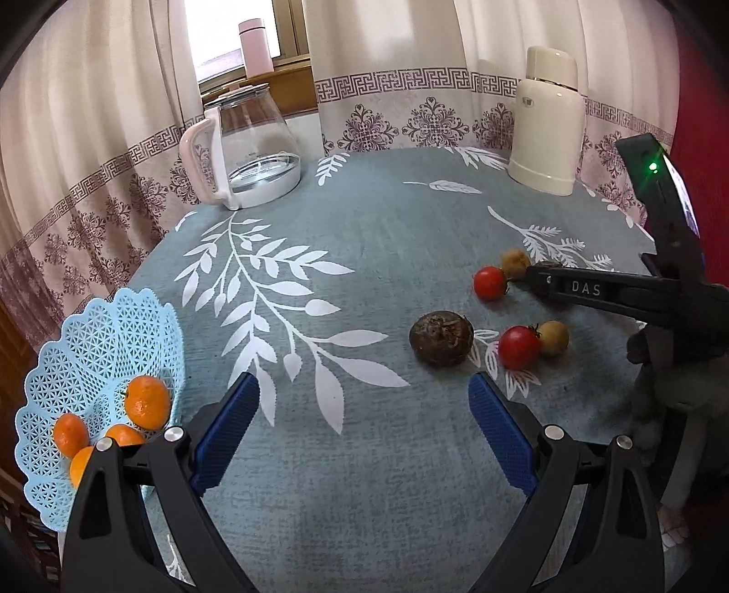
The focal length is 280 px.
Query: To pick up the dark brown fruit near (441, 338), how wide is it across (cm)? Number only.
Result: 4.2
